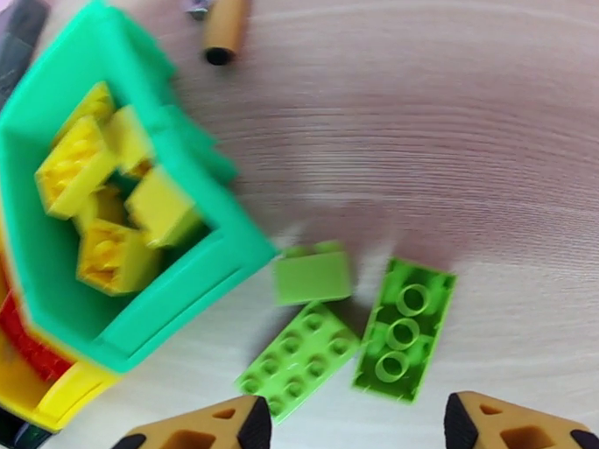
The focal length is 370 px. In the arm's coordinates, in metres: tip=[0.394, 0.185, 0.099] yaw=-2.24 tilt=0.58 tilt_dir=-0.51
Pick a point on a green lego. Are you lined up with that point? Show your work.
Green lego: pixel (407, 317)
Going straight down, the gripper lands at: (373, 352)
Offset right in the image ≈ 0.016 m
Offset up in the image ≈ 0.017 m
Image right, in the arm's axes = (cos(yaw), sin(yaw)) = (cos(-2.24), sin(-2.24)) = (-0.620, -0.784)
Image up, in the arm's axes = (-sin(yaw), cos(yaw)) = (0.784, -0.620)
Move = offset right × image right + offset up × image up = 0.016 × (-0.620, -0.784) + 0.017 × (0.784, -0.620) = (0.003, -0.023) m
New position = tip + move = (0.394, 0.185) + (0.003, -0.023) = (0.397, 0.162) m
Distance to move = √(0.003² + (-0.023)²) = 0.023 m
Lined up (within 0.02 m)? 0.023 ≥ 0.02, so no
